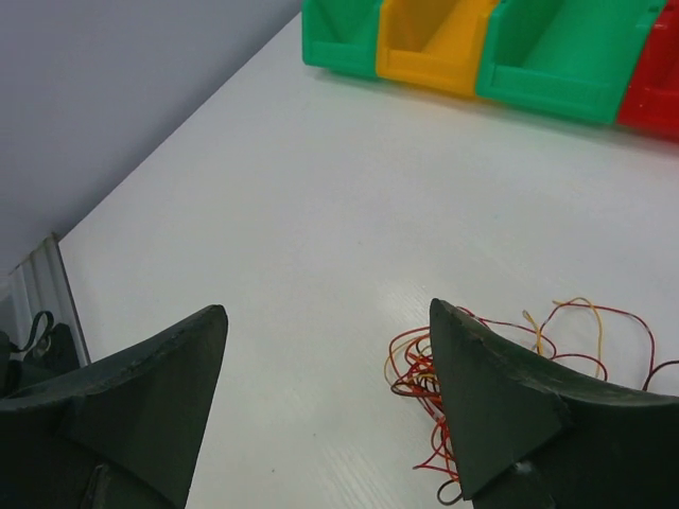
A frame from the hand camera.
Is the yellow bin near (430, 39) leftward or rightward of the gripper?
right
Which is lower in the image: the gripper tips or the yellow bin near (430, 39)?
the gripper tips
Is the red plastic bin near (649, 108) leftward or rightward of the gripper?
right
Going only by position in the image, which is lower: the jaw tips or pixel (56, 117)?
the jaw tips
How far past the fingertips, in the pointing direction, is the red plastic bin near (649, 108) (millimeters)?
196
